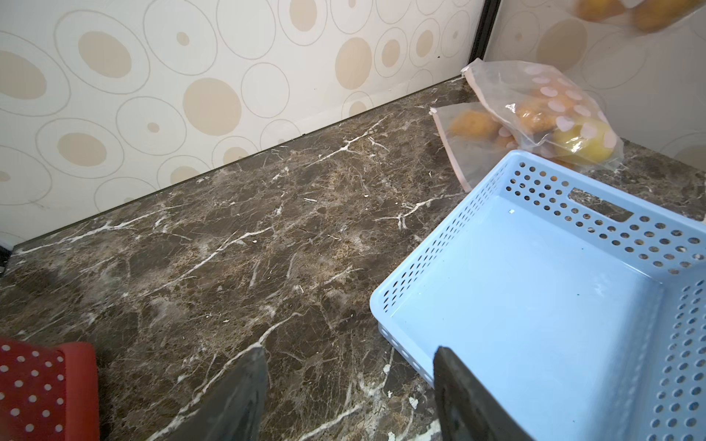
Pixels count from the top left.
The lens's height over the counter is 321 mm.
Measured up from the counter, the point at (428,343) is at 0 mm.
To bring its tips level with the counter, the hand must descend 216 mm.
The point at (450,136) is 38 mm above the counter.
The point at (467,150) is 38 mm above the counter.
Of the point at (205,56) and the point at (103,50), the point at (103,50) is higher.
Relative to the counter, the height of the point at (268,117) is 44 mm.
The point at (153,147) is 62 mm above the counter.
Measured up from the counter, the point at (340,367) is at 0 mm.
